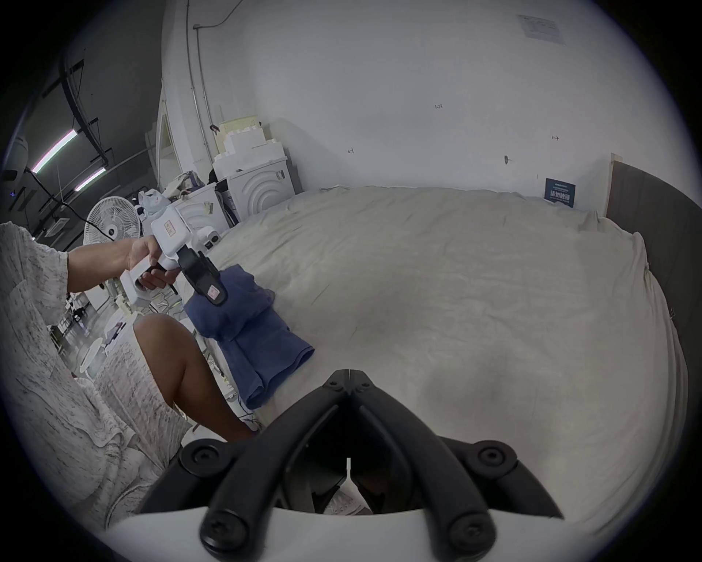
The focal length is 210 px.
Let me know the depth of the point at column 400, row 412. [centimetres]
That's 6.3cm.
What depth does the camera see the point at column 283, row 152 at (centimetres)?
About 149.8cm.
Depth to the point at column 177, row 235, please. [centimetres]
Depth: 27.3cm.
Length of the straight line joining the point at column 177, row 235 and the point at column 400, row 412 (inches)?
Just about 15.9in.
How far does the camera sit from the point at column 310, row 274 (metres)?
The point at column 310, row 274 sits about 0.506m away.
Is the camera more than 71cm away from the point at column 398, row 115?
yes
